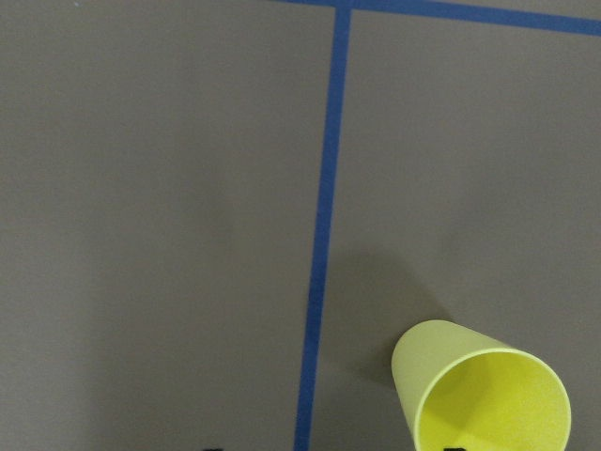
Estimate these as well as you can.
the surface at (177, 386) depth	28 centimetres.
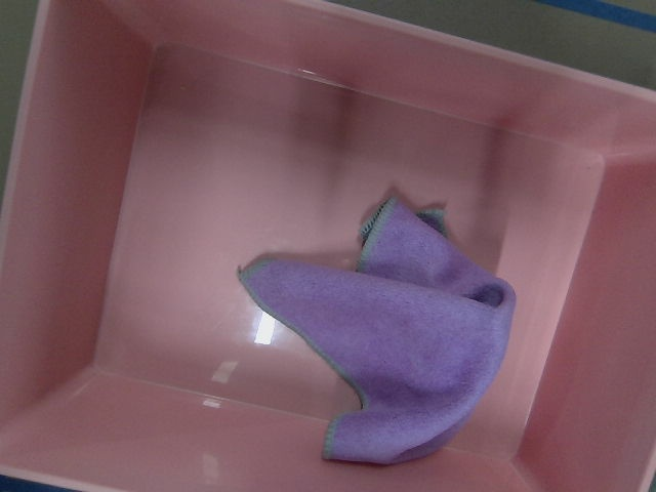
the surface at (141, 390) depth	31 centimetres.
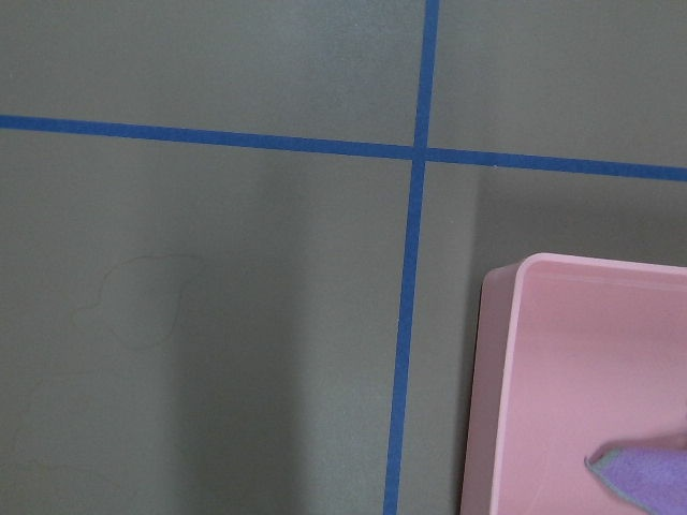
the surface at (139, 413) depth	37 centimetres.
